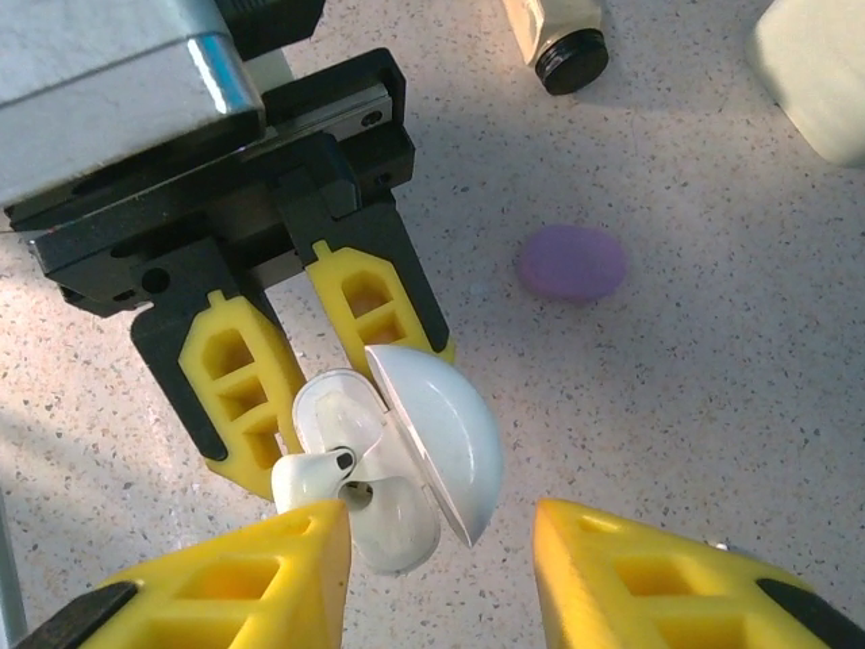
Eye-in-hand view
From the fingertips, the distance to the earbud at (304, 479) comes to 3 cm.
From the fingertips, the distance to the lid at (575, 60) comes to 30 cm.
